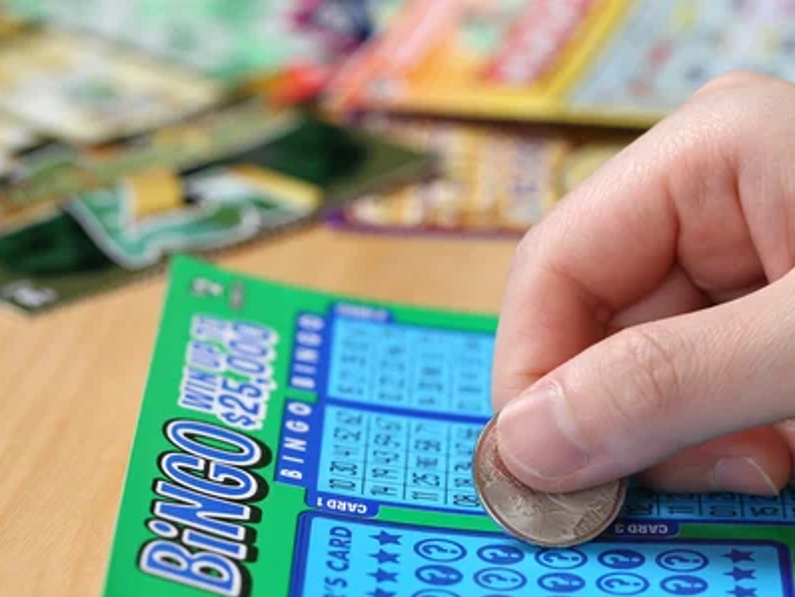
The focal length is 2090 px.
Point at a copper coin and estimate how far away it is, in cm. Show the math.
Location: (538, 504)
Opposite edges: (474, 474), (606, 528)
Size in pixels = √((606 - 474)² + (528 - 474)²) = 143 px
Real size ≈ 2.3 cm
Depth = focal length · real size / size in pixels = 2090 · 2.3 / 143 = 33.6 cm
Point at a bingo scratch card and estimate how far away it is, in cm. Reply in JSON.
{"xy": [408, 546], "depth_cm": 33.7}
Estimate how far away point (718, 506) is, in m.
0.351
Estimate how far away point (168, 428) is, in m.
0.348
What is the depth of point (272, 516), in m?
0.336
